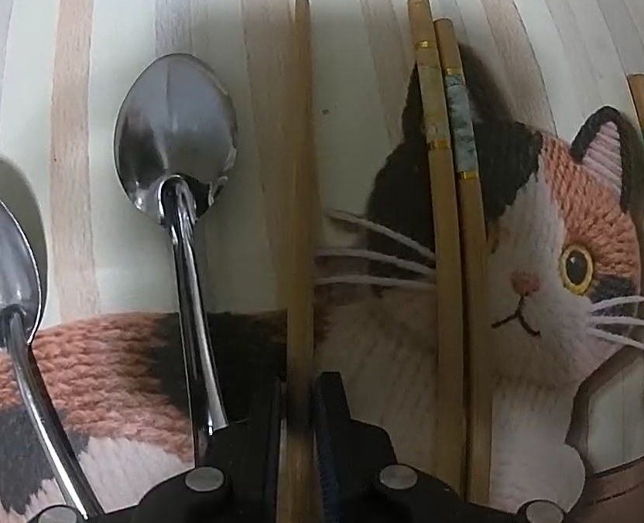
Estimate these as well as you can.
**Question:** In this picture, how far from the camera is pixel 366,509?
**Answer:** Pixel 366,509 appears at a camera distance of 73 mm.

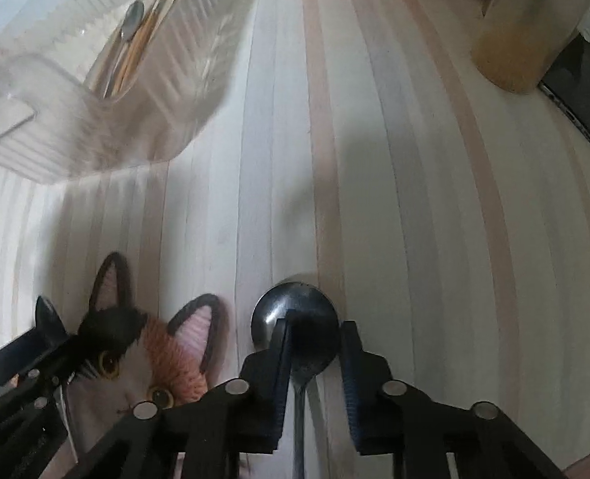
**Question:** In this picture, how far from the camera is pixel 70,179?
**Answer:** Pixel 70,179 appears at a camera distance of 172 mm.

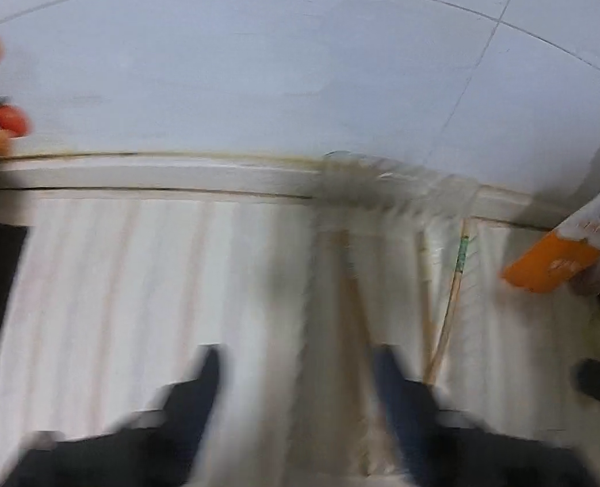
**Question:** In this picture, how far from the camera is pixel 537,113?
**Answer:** Pixel 537,113 appears at a camera distance of 238 mm.

